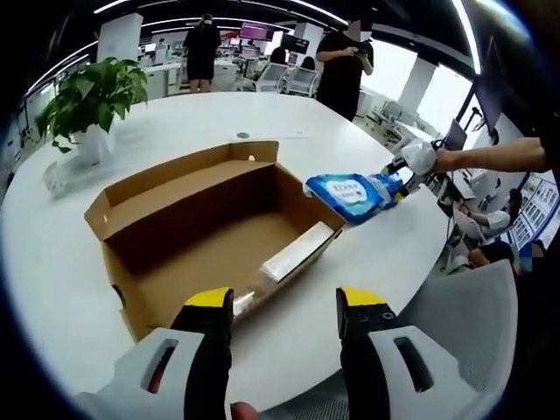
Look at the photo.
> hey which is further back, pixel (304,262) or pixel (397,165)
pixel (397,165)
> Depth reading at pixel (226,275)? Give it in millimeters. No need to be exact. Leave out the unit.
246
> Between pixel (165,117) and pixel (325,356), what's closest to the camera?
pixel (325,356)
